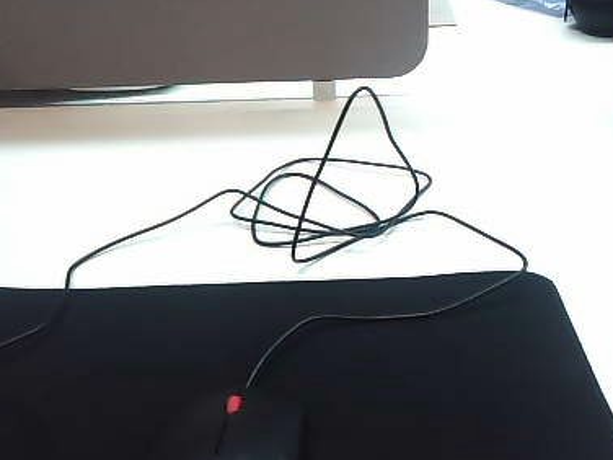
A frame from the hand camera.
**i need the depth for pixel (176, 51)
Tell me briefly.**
Pixel (176, 51) has a depth from the camera of 712 millimetres.

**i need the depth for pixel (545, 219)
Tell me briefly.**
Pixel (545, 219) has a depth from the camera of 488 millimetres.

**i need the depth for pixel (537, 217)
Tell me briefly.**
Pixel (537, 217) has a depth from the camera of 491 millimetres.

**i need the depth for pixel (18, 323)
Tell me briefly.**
Pixel (18, 323) has a depth from the camera of 418 millimetres.

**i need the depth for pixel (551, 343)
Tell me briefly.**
Pixel (551, 343) has a depth from the camera of 369 millimetres.

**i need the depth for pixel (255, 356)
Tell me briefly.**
Pixel (255, 356) has a depth from the camera of 377 millimetres.

